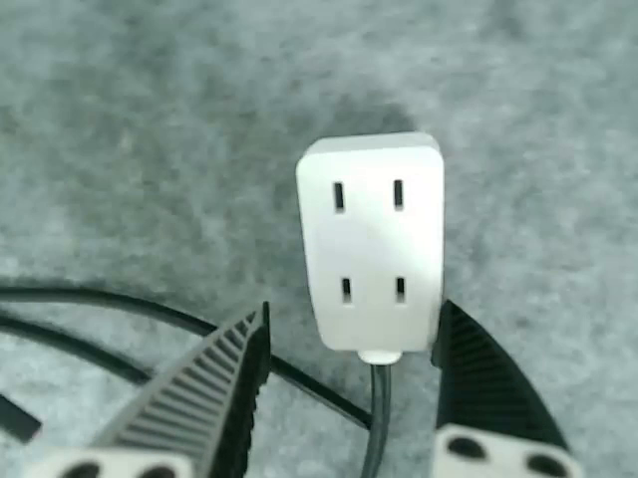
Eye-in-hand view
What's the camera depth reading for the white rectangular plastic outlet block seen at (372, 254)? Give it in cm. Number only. 10.0
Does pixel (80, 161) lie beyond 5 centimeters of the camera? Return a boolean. true
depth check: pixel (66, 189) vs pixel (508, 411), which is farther pixel (66, 189)
